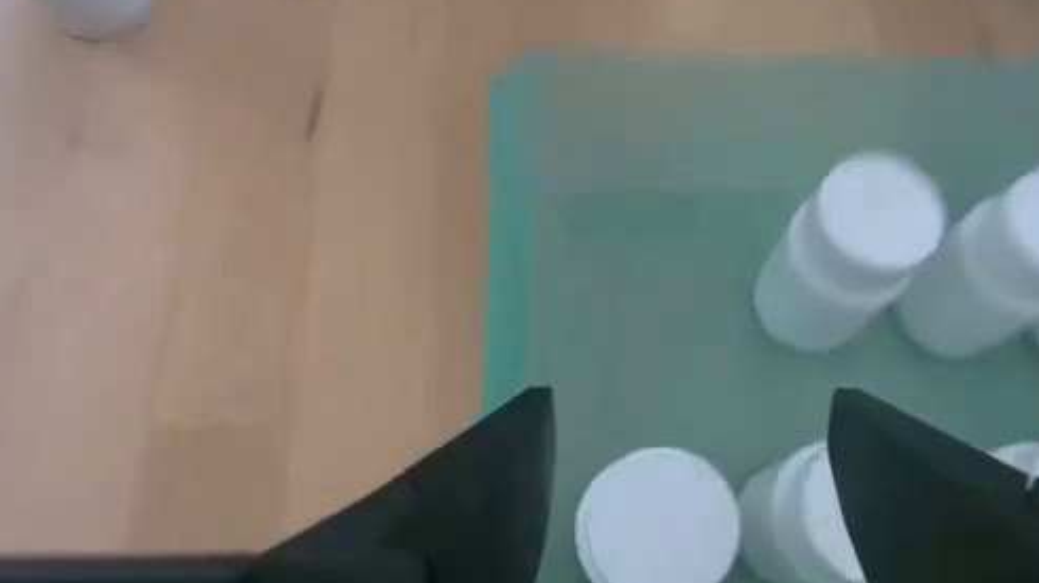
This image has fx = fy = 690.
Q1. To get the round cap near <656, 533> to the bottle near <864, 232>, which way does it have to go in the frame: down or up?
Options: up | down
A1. up

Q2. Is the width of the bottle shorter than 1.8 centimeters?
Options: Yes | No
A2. No

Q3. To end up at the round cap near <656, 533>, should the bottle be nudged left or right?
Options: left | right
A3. left

